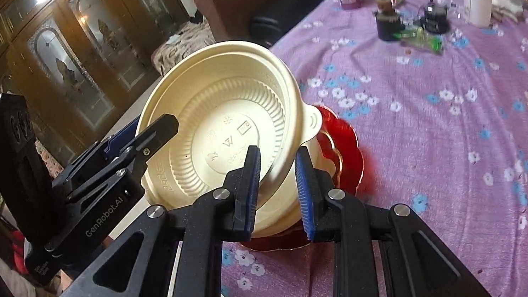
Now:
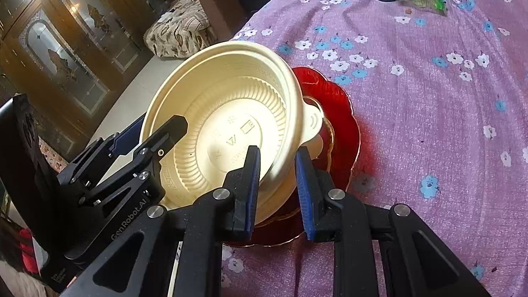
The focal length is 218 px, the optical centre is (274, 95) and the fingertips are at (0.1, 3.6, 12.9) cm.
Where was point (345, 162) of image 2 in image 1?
[351, 184]
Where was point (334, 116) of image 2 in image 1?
[342, 146]
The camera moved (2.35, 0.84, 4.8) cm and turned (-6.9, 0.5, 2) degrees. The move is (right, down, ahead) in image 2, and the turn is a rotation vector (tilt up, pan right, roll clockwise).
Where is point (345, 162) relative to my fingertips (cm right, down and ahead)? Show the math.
Same point in image 1: (351, 184)
Lens distortion: too large to triangulate
Depth by eye ~ 16.9 cm
Right of the camera ~ 5.9 cm
Down from the camera ~ 5.6 cm
From the fingertips = (right, down, depth) - fingertips = (5.9, 5.6, 16.9) - (0.1, 3.6, 12.9) = (5.8, 2.0, 4.0) cm
Would closing now pinch that exact spot? no
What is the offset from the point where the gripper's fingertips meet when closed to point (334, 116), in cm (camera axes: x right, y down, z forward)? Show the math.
Same point in image 1: (342, 146)
Lens distortion: small
Corrected for the turn = (342, 146) rotated by (6.9, -0.5, -2) degrees = (340, 117)
Shift in x = 340 - 334 = 6 px, too small to triangulate
Depth by eye ~ 20.6 cm
Right of the camera ~ 5.9 cm
Down from the camera ~ 2.1 cm
From the fingertips = (right, down, depth) - fingertips = (5.9, 2.1, 20.6) - (0.1, 3.6, 12.9) = (5.8, -1.5, 7.7) cm
Would closing now pinch that exact spot? no
